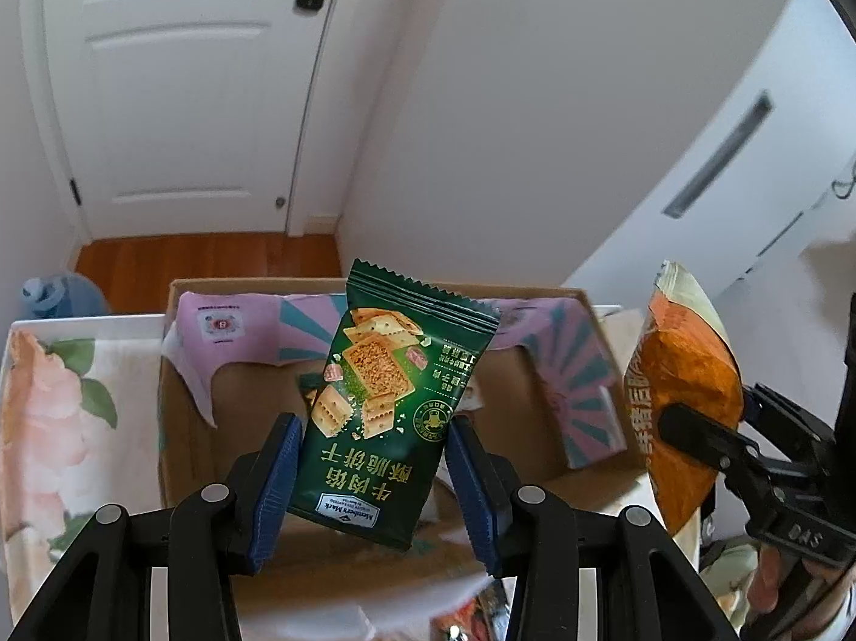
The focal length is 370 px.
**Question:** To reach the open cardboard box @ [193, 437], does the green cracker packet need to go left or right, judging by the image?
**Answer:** Left.

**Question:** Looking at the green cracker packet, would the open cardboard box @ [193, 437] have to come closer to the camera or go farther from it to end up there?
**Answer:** Closer.

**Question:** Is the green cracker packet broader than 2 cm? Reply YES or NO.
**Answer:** YES.

